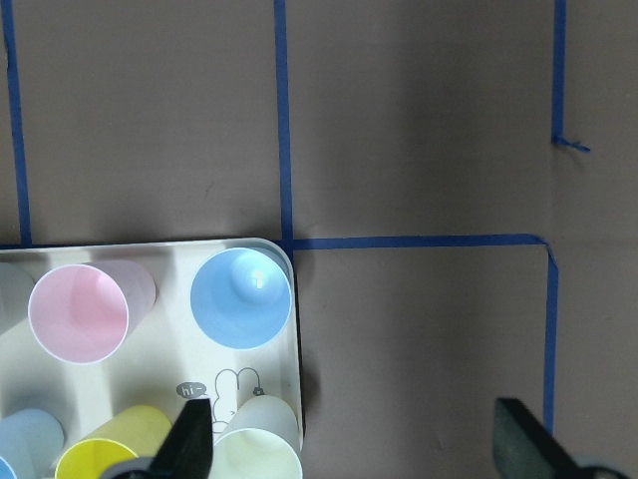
Q1. How far forward until the jaws are level with the cup located at (x=85, y=306)? A rough figure will do.
A1. I'd say 23 cm.

Q2. To center the gripper on the cup located at (x=85, y=306), go left or right?
A2. It's left for the cup located at (x=85, y=306).

